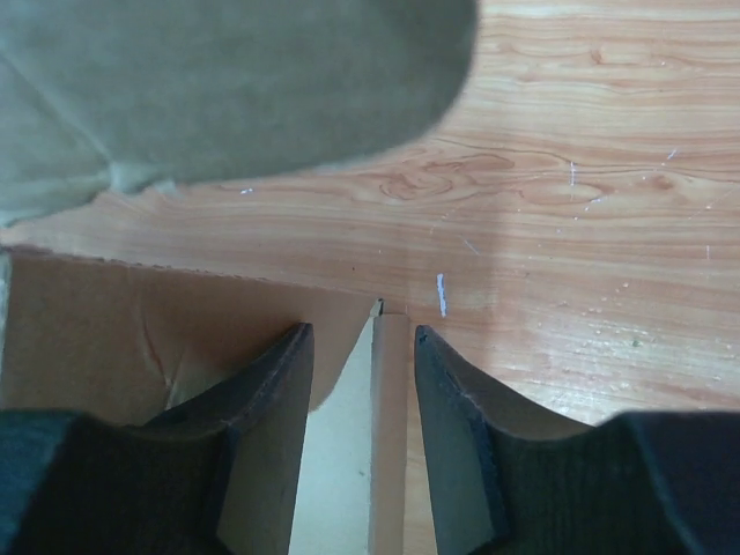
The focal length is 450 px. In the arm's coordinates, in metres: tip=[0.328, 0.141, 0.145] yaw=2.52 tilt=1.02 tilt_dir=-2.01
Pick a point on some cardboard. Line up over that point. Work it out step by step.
Cardboard: pixel (153, 63)
Spot straight below the gripper: (417, 334)
Error right in the image ≈ -0.177 m
Error up in the image ≈ 0.188 m
Image right, in the arm's axes = (cos(yaw), sin(yaw)) = (cos(2.52), sin(2.52)) = (-0.813, 0.582)
Image up, in the arm's axes = (-sin(yaw), cos(yaw)) = (-0.582, -0.813)
Move = error right × image right + error up × image up = -0.177 × (-0.813, 0.582) + 0.188 × (-0.582, -0.813) = (0.034, -0.256) m
Goal = tip + move = (0.328, 0.141) + (0.034, -0.256) = (0.362, -0.115) m
Length of the move = √(0.034² + (-0.256)²) = 0.258 m
Lined up before moving (within 0.02 m)? 0.258 ≥ 0.02, so no
